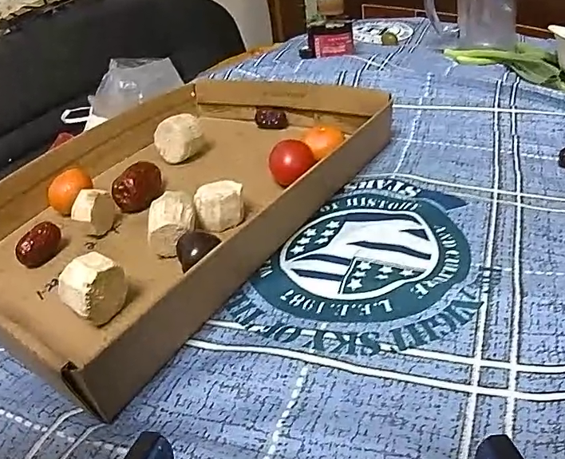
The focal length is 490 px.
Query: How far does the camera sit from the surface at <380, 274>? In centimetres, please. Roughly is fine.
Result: 24 centimetres.
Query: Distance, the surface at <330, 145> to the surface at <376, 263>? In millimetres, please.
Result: 108 millimetres.
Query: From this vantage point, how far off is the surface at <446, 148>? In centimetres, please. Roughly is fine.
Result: 36 centimetres.
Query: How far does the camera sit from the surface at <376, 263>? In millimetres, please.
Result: 248 millimetres.
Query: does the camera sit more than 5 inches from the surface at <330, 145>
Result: Yes.
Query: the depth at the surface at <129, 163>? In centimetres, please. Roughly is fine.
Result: 39 centimetres.
